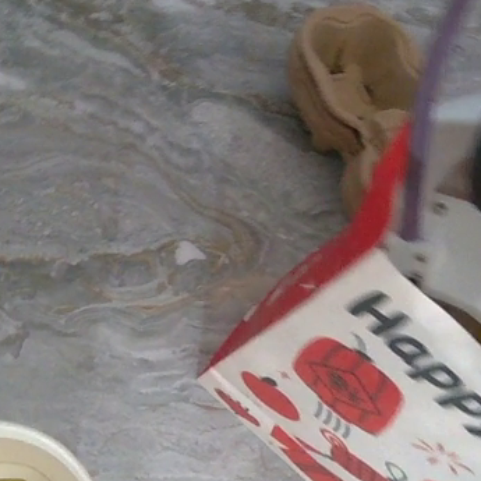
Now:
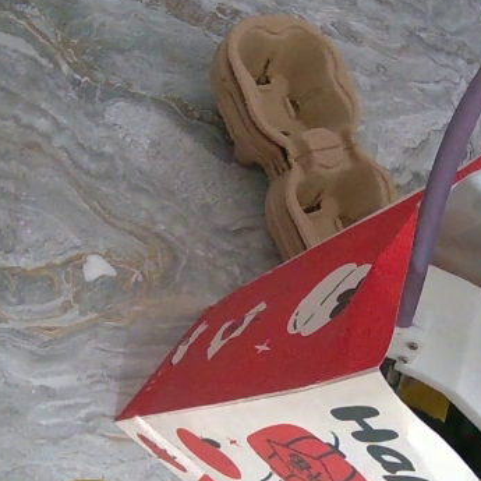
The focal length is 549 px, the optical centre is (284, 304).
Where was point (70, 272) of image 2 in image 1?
[164, 257]
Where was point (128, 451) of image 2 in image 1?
[219, 418]
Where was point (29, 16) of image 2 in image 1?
[124, 33]
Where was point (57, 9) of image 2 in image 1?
[147, 24]
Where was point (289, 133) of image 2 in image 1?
[363, 117]
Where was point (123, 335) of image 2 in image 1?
[212, 313]
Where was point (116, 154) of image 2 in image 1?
[202, 149]
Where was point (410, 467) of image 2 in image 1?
moved
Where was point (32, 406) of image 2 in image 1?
[134, 376]
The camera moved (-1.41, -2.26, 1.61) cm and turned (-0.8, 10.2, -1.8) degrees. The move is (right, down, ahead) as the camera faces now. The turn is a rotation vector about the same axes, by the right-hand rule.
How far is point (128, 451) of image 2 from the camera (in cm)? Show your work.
Match in image 1: (219, 418)
Lens distortion: small
With the camera's turn undone = (219, 418) rotated by (0.8, -10.2, 1.8) degrees = (113, 411)
Shift in y = 411 - 451 = -40 px
Pixels from centre = 411 - 304 = 107 px
Depth = (focal length * move down - pixels from centre * move ahead) / shift = (549 * (-2.26) - 107 * 1.61) / (-40) = (-1240.74 - 172.27) / (-40) = -1413.01 / (-40) = 35.3 cm
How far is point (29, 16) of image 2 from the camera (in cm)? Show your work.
Match in image 1: (124, 33)
Lens distortion: too large to triangulate
Depth by eye ~ 38.2 cm
